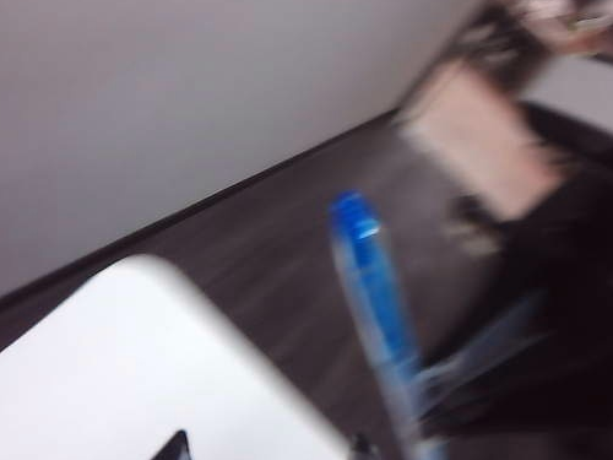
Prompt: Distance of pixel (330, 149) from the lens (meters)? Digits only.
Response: 2.599

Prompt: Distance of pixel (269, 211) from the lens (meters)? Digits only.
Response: 2.024

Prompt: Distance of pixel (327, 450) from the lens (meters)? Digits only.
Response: 0.600

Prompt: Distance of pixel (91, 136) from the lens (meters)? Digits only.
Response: 1.009

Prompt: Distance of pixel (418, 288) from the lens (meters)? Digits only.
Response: 2.234

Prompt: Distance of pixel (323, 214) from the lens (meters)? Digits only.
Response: 2.202

